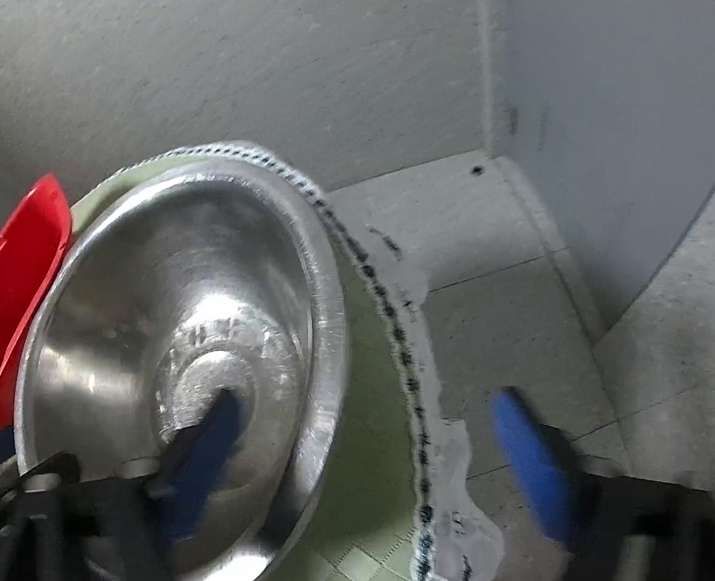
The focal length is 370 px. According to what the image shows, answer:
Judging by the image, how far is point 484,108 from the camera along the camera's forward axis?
1250 millimetres

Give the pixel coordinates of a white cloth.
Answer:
[453,468]

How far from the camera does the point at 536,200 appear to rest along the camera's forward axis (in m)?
1.227

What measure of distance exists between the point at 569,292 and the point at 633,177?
21.26 inches

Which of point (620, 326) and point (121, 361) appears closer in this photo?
point (121, 361)

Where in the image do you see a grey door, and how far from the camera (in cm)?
(617, 73), 51.8 cm

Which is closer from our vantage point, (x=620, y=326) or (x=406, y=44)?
(x=620, y=326)

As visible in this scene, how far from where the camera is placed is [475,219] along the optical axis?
1.291m

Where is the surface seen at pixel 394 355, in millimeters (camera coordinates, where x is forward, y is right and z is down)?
(169, 17, 30)

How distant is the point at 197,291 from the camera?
0.195 meters

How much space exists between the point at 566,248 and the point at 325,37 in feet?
3.333

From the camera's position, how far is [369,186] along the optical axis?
1.483 metres

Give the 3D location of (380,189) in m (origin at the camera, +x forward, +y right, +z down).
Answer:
(1.466, 0.090, -0.409)

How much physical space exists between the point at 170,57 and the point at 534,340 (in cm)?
141.9

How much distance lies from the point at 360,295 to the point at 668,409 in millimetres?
823

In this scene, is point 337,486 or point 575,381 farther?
point 575,381

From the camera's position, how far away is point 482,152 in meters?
1.453

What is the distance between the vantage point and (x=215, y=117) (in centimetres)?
110.1

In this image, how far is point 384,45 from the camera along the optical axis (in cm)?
99.2
